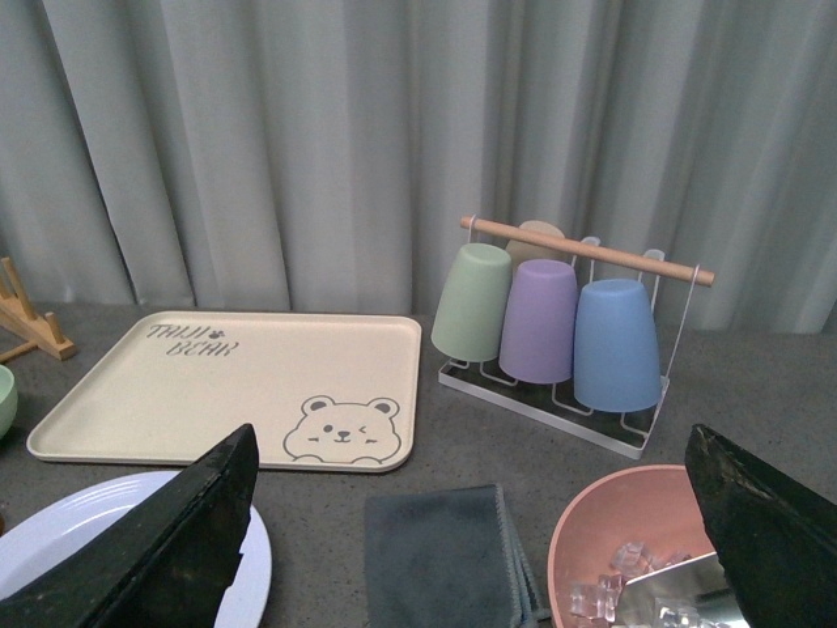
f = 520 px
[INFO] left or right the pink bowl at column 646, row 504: Right.
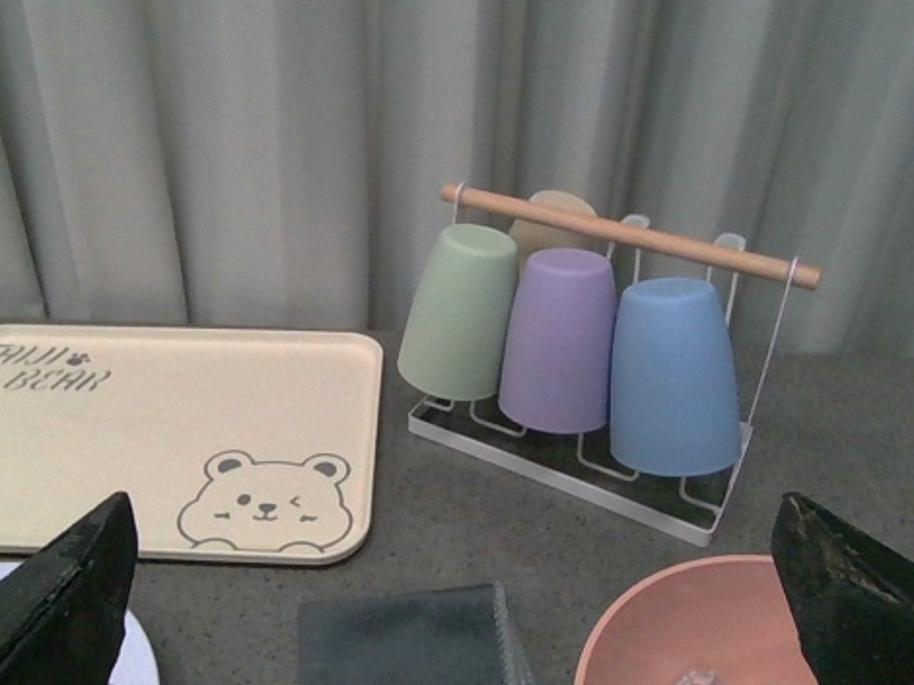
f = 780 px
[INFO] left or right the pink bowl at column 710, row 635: Right.
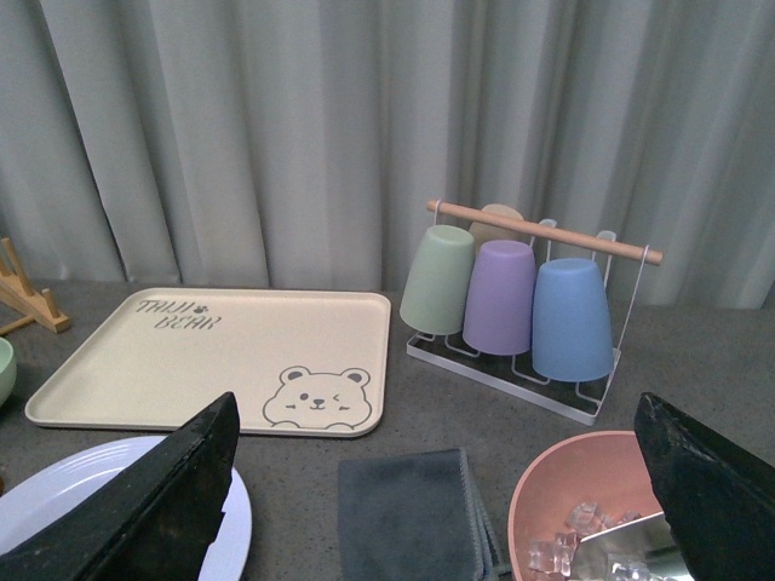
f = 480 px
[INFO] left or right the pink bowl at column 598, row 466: Right.
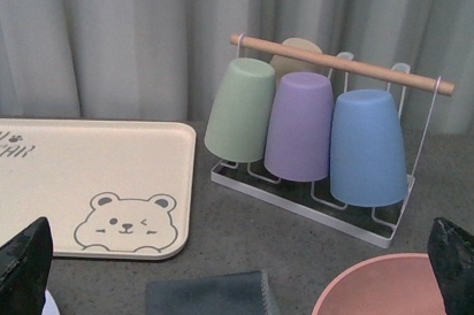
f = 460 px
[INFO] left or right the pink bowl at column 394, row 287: Right.
